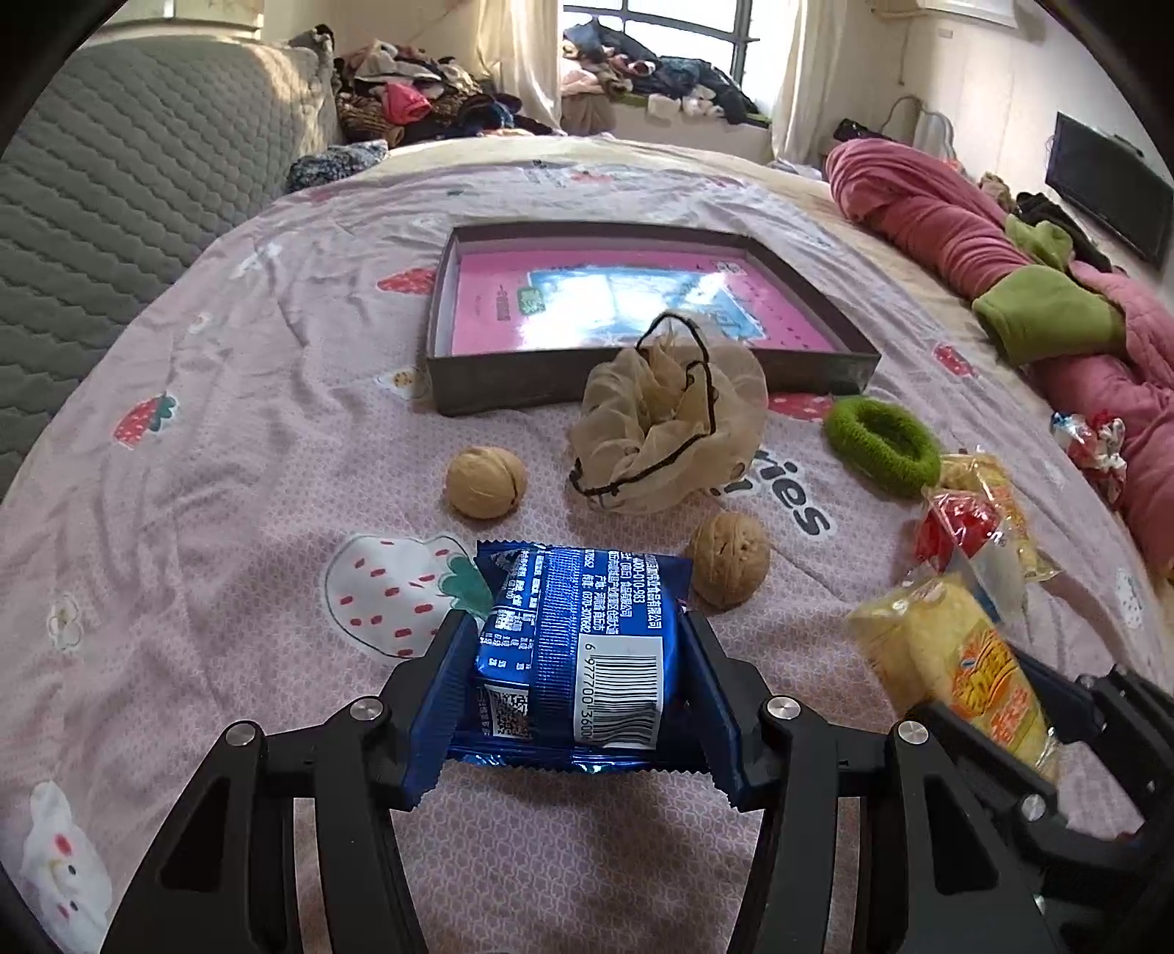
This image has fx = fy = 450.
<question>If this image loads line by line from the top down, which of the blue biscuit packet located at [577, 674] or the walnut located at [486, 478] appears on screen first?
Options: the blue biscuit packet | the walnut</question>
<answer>the walnut</answer>
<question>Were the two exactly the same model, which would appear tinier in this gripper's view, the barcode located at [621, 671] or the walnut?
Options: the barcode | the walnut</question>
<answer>the walnut</answer>
